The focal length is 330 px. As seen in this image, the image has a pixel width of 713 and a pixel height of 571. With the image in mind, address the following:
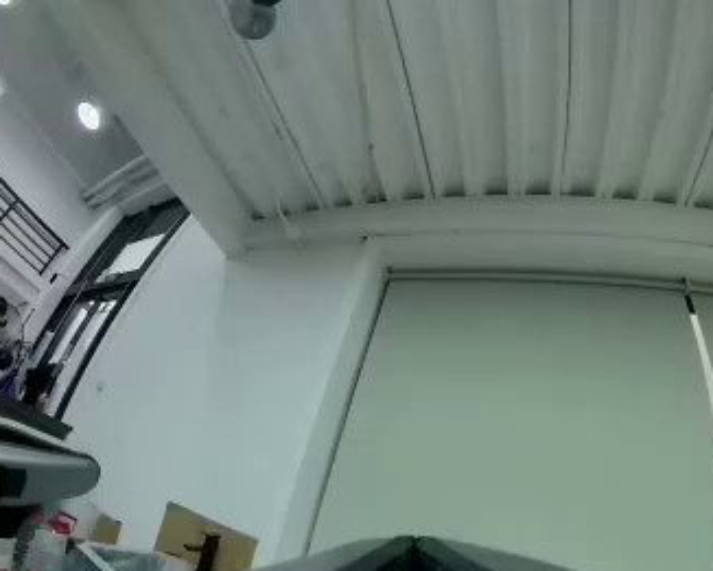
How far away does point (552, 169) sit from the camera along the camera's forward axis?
156.1 centimetres

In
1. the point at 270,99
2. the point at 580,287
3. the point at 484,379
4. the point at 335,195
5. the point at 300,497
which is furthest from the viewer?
the point at 335,195

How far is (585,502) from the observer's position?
839mm

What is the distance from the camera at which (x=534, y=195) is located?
167.8cm

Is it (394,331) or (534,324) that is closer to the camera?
(534,324)

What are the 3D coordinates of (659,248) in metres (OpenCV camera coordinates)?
(1.476, -0.285, 1.278)

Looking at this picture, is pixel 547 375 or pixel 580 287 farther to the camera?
pixel 580 287

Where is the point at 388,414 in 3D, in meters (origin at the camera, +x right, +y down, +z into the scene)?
(0.135, 0.579, 1.409)

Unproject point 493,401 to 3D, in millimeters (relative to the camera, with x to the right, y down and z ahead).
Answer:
(582, 480, 1262)

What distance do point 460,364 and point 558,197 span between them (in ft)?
3.484

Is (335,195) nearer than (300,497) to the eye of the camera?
No

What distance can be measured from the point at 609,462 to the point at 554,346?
1.902 ft

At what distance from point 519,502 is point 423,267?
1.355m

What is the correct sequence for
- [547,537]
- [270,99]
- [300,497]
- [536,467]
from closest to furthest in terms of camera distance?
[547,537], [536,467], [300,497], [270,99]

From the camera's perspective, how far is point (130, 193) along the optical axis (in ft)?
18.514

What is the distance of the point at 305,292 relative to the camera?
191.9 centimetres

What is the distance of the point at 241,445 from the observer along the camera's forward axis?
4.472 ft

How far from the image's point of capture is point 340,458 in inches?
52.98

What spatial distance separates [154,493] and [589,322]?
7.680ft

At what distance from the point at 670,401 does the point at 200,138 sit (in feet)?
9.655

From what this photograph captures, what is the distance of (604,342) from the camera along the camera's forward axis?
124.2 centimetres

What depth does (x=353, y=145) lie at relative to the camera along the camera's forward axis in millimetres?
1862

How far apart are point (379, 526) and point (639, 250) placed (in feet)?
5.903
